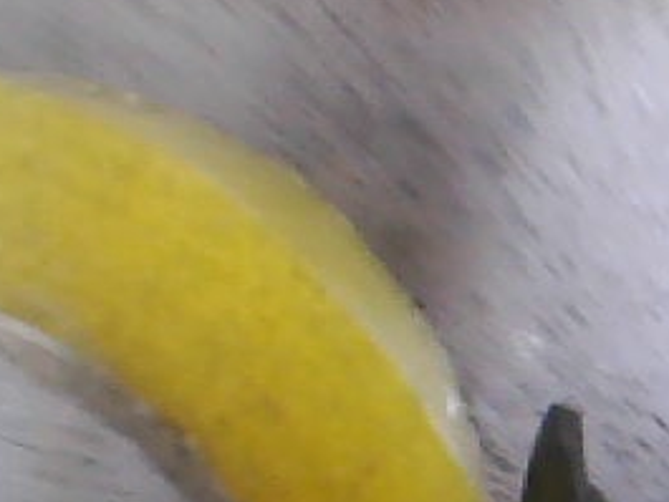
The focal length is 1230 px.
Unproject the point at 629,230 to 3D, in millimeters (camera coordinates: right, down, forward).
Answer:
(44, -3, 183)

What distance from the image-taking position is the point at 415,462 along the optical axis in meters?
0.088

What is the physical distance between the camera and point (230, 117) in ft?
0.641

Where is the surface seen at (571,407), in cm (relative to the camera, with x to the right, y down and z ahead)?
(3.5, 2.3, 18.2)

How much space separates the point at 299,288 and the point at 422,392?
0.012 metres

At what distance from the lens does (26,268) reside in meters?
0.086

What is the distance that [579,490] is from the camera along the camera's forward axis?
109 millimetres

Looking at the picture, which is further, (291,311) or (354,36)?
(354,36)

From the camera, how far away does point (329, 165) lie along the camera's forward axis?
19.2cm

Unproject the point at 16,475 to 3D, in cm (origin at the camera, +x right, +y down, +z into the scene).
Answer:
(-5.1, 3.6, 20.3)

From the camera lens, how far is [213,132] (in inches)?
7.46

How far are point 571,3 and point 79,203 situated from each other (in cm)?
11.6

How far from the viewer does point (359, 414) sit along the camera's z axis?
0.088m

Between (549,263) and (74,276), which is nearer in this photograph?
(74,276)

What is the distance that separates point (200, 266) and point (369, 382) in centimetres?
1.4

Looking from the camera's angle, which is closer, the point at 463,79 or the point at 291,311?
the point at 291,311

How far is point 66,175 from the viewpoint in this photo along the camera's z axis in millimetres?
86

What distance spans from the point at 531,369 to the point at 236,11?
7.2 cm

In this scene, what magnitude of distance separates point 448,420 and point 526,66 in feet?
0.347

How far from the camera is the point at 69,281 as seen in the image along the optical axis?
0.086 metres
